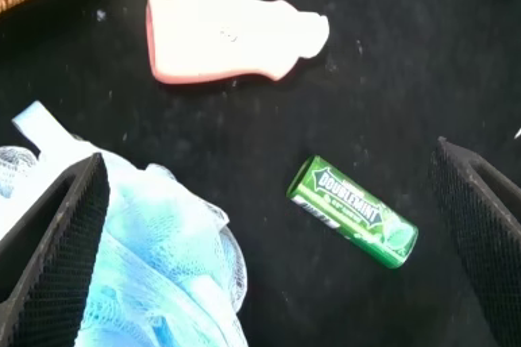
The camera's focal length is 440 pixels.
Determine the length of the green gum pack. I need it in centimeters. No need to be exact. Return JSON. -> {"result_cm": 8}
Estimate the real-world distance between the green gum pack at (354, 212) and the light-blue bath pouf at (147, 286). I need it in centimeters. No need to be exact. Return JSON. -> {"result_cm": 16}
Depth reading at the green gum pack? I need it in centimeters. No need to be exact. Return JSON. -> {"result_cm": 26}
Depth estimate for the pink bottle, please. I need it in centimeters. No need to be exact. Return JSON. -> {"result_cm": 25}
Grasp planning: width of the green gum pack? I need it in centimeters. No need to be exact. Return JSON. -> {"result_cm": 3}
